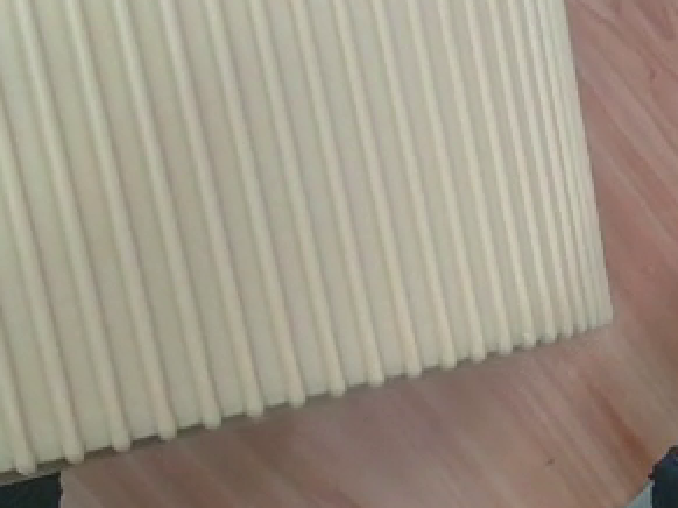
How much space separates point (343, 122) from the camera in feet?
0.424

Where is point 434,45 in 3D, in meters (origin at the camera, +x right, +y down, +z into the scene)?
(0.013, -0.028, 0.136)

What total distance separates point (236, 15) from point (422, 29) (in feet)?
0.085

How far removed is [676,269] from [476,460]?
109 millimetres

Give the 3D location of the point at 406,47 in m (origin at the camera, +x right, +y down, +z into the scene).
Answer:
(0.009, -0.027, 0.134)

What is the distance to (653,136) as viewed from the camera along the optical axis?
383 mm

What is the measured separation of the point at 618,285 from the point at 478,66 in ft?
0.820

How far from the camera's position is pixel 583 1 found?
1.261ft

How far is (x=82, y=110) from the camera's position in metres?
0.116

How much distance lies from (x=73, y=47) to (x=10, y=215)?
20 mm

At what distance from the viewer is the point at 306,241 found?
0.126 m

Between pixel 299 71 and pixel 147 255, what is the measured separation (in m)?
0.030

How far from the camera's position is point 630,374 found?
365 mm

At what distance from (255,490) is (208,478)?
0.016 m

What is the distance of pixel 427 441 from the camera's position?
0.343m

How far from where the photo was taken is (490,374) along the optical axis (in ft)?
1.155

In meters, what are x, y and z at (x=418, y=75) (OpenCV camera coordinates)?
(0.011, -0.023, 0.134)

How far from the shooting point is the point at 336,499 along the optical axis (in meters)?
0.332
